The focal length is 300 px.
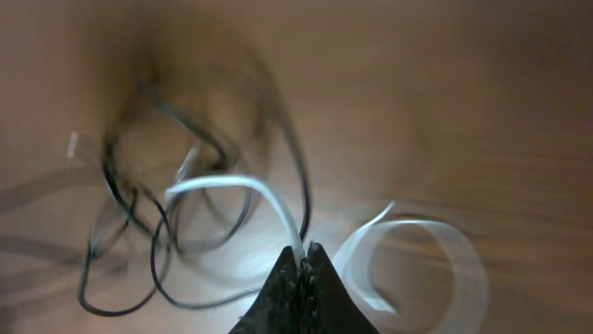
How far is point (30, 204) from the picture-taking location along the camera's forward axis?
0.426 metres

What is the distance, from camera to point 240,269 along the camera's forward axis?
1.103ft

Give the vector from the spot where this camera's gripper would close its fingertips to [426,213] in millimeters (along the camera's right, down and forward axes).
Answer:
(123, 10, 183)

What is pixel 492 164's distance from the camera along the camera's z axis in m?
0.260

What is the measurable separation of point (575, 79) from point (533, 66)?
1.25 inches

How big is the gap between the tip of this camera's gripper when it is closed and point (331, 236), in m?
0.216

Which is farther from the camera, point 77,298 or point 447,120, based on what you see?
point 77,298

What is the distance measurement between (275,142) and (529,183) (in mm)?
231

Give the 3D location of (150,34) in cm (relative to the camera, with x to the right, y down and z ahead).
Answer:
(-16.9, -15.4, 35.1)

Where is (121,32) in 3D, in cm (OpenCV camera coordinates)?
(-20.9, -16.2, 36.3)

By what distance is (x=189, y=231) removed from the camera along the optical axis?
35.2 centimetres

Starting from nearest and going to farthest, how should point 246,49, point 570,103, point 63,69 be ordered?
point 570,103 → point 246,49 → point 63,69

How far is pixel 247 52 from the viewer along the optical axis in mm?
318

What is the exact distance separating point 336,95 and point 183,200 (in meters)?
0.211

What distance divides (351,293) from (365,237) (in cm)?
6.0

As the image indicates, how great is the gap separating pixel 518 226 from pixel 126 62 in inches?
17.66

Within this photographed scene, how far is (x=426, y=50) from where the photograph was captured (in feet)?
0.884

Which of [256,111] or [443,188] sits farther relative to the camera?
[256,111]

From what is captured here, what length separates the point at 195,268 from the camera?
1.160 ft

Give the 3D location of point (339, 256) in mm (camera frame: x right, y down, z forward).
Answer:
(46, 91, 303)

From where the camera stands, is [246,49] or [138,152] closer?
[246,49]

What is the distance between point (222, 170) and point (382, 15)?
0.224m

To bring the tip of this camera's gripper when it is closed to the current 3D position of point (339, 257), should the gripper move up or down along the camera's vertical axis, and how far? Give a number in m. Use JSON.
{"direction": "down", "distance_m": 0.058}

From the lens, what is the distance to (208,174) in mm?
340

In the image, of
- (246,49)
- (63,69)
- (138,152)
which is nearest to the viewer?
(246,49)

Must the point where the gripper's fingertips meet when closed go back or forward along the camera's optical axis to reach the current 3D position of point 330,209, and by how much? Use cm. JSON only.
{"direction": "forward", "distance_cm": 20.9}

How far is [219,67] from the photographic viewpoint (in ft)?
1.078
